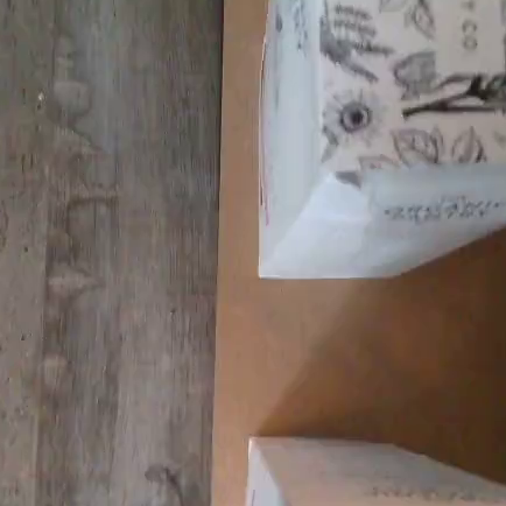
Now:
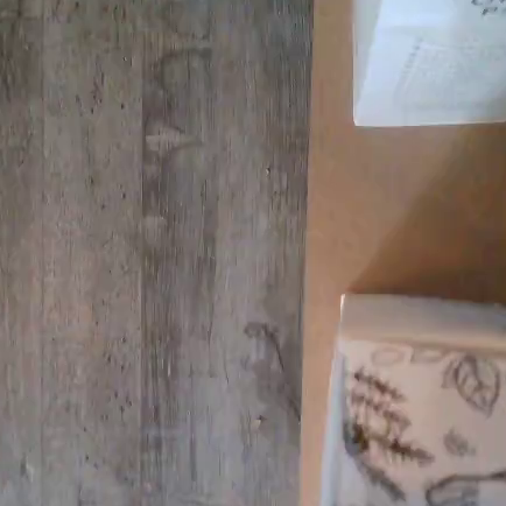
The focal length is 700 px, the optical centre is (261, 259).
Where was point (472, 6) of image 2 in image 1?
[384, 214]
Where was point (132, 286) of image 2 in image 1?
[28, 431]
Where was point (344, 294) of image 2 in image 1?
[251, 438]
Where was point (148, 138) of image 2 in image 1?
[51, 280]
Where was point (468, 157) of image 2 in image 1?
[360, 308]
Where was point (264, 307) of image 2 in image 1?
[165, 449]
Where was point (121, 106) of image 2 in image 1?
[25, 249]
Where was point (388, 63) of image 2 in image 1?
[304, 240]
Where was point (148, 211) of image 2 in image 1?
[48, 353]
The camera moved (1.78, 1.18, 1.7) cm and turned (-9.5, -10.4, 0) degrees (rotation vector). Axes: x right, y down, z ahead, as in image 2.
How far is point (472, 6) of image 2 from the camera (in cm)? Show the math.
Same point in image 1: (384, 214)
Lens distortion: small
Corrected for the turn = (384, 214) rotated by (9.5, 10.4, 0) degrees = (526, 89)
Shift in y = 89 − 6 = 83 px
Pixels from centre = 89 − 259 = -170 px
Depth = (focal length × move down − pixels from centre × move ahead) ÷ shift = (700 × 1.18 − (-170) × 1.7) ÷ 83 = (826 − (-289)) ÷ 83 = 1115 ÷ 83 = 13.4 cm
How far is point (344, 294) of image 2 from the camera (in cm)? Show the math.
Same point in image 1: (251, 438)
Lens distortion: small
Corrected for the turn = (251, 438) rotated by (9.5, 10.4, 0) degrees = (378, 320)
Shift in x = 378 − 344 = 34 px
Pixels from centre = 378 − 261 = 117 px
Depth = (focal length × move right − pixels from centre × move ahead) ÷ shift = (700 × 1.78 − 117 × 1.7) ÷ 34 = (1246 − 198.9) ÷ 34 = 1047.1 ÷ 34 = 30.8 cm
